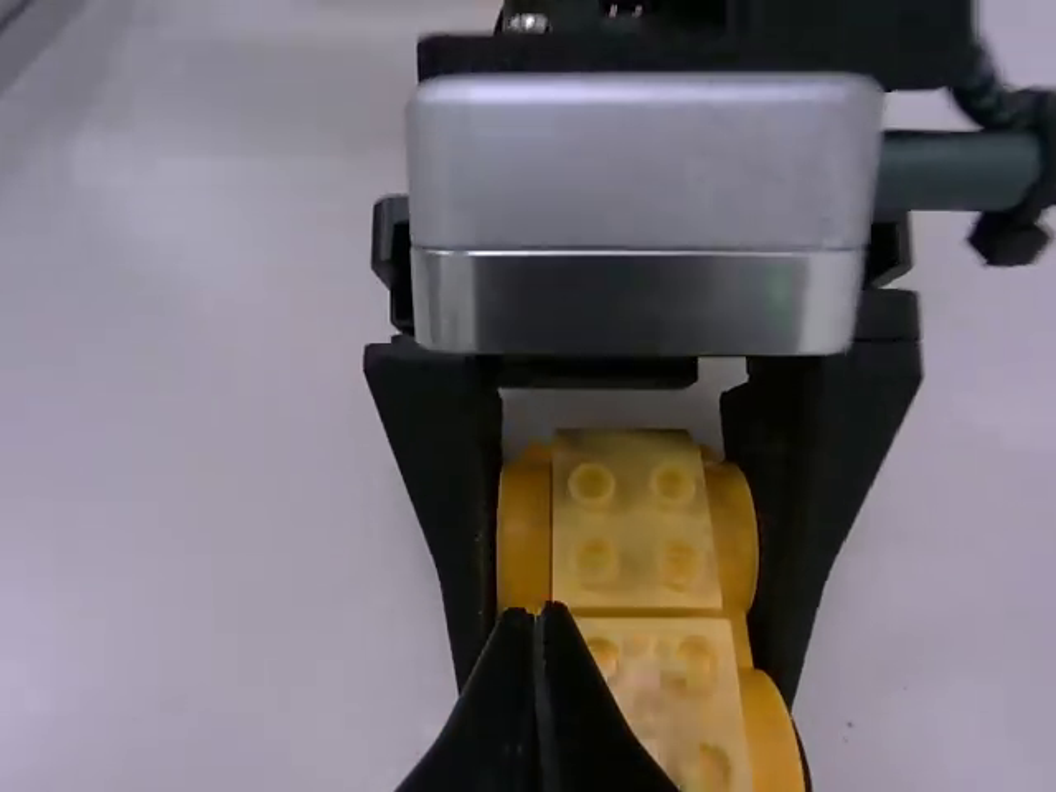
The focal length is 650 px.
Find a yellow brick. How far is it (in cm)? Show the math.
Pixel: (632, 520)
Opposite edges: (637, 431), (637, 611)
Size in pixels = 611 - 431 = 180 px
Physical size ≈ 3.6 cm
Depth = focal length * physical size / size in pixels = 650 * 3.6 / 180 = 13.0 cm
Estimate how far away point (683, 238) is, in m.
0.078
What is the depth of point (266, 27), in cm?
33.5
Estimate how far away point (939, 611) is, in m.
0.157
